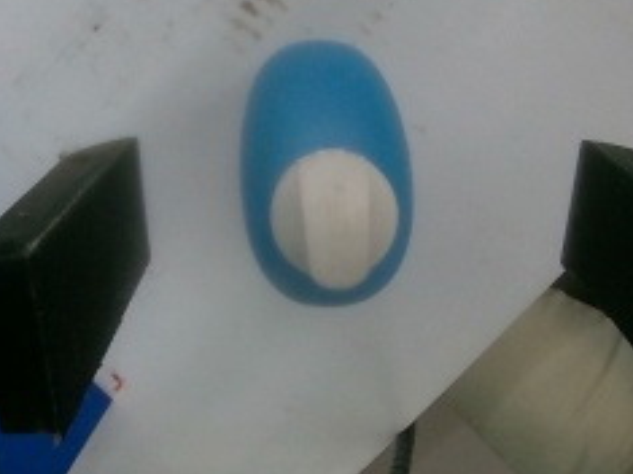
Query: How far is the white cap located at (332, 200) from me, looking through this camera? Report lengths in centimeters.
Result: 14.0 cm
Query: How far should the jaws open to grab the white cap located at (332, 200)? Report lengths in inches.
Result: 1.2 in
